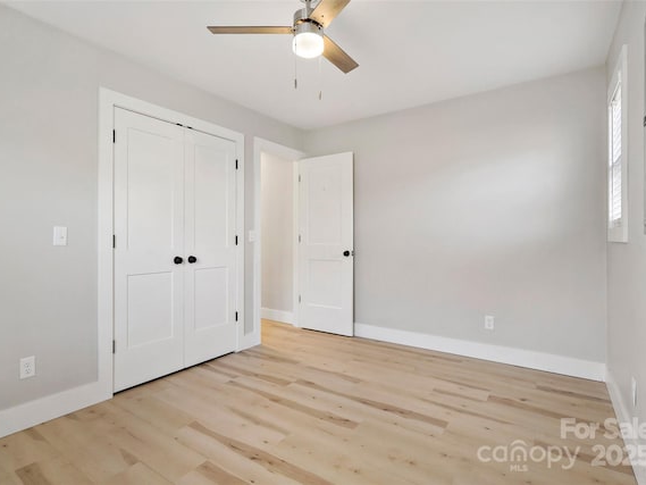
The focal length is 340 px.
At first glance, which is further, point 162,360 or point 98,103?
point 162,360

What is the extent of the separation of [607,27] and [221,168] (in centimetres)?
313

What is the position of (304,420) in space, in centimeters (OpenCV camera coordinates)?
(-12, 113, 215)

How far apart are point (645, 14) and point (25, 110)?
331cm

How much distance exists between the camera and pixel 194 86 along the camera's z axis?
3.05 metres

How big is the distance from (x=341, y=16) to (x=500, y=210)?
85.9 inches

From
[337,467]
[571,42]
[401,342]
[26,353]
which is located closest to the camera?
[337,467]

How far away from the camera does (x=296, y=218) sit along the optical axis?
4.42 meters

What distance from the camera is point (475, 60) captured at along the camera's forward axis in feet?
8.78

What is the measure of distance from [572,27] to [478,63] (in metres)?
0.60

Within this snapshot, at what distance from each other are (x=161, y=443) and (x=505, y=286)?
2.99m

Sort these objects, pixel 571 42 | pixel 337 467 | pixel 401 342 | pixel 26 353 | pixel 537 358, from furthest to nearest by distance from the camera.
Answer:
pixel 401 342 → pixel 537 358 → pixel 571 42 → pixel 26 353 → pixel 337 467

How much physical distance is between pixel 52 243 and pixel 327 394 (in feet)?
7.04

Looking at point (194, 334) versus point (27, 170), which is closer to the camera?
point (27, 170)

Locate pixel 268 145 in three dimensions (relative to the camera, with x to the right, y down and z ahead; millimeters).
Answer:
(-626, -1105, 3860)

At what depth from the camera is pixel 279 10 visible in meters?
2.06

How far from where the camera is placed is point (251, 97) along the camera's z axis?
3.30 meters

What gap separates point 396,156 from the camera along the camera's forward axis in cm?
377

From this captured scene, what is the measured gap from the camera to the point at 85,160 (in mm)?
2322

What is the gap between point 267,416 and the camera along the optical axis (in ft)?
7.22

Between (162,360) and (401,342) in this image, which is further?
(401,342)

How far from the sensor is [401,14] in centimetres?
210

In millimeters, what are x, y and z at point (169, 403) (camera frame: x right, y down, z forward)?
(-1083, 1138, 2362)
